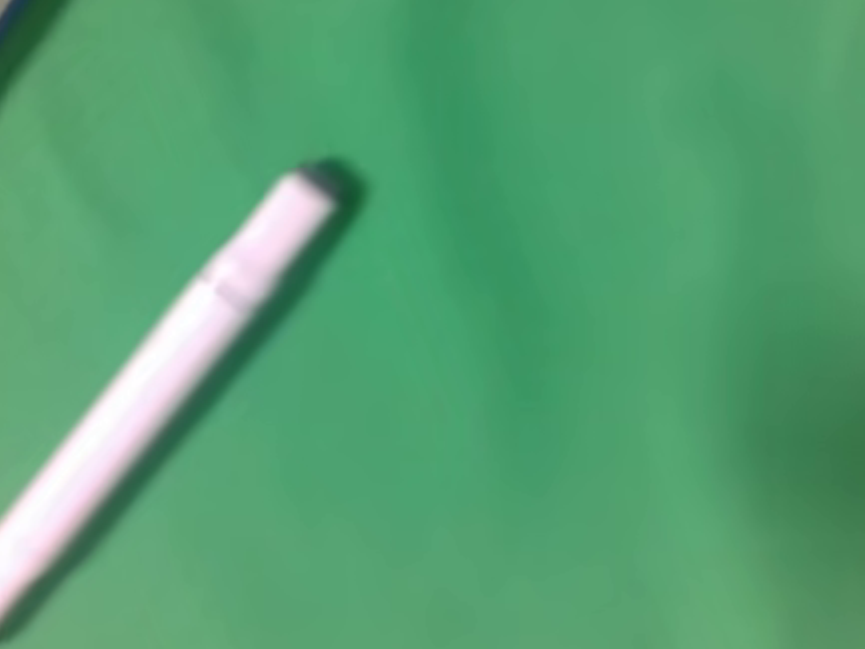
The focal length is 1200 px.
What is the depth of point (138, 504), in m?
0.30
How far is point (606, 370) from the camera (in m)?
0.28
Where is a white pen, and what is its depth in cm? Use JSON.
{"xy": [220, 302], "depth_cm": 28.1}
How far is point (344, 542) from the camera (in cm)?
29.4
